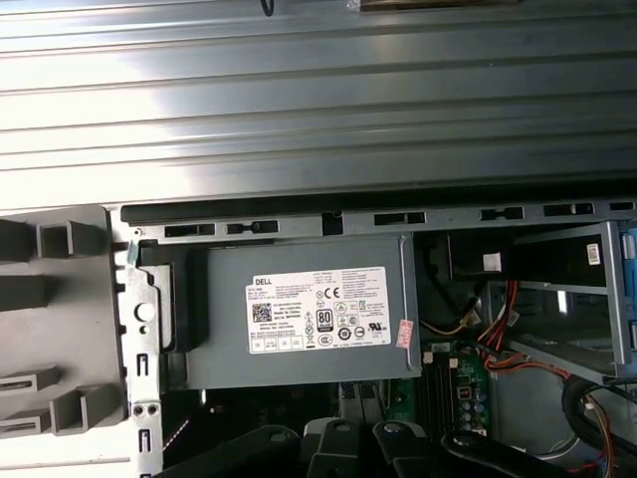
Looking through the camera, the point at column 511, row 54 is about 38.2 cm away.
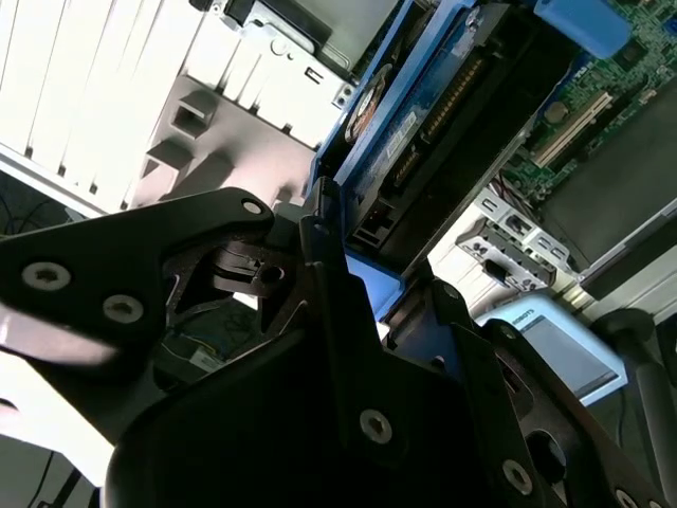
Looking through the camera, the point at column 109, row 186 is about 49.7 cm away.
